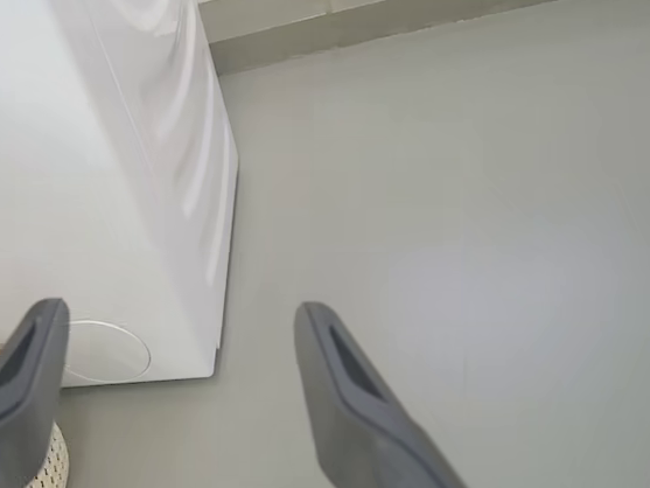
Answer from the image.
From this vantage point, how far off is the spot at (x=230, y=188) in centimeters? Roughly is fine. Leave out the unit.
Answer: 83
How far is the spot at (x=142, y=161) from where the picture was taken in centimeters? Roughly is fine. Leave out the unit.
Answer: 46
What's nearer the camera in this picture, the spot at (x=89, y=195) or the spot at (x=423, y=349)?
Answer: spot at (x=89, y=195)
Less than 84 centimeters from the camera: is that where the spot at (x=288, y=482) is?
Answer: Yes.
